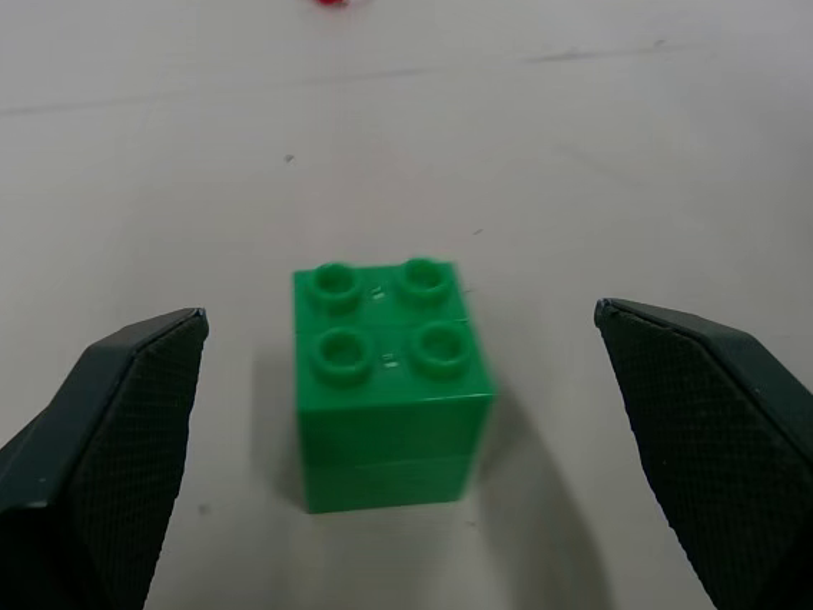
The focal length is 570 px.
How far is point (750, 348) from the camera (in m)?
0.071
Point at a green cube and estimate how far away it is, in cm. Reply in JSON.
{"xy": [390, 380], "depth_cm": 9.5}
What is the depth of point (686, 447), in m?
0.074
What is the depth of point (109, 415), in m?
0.063
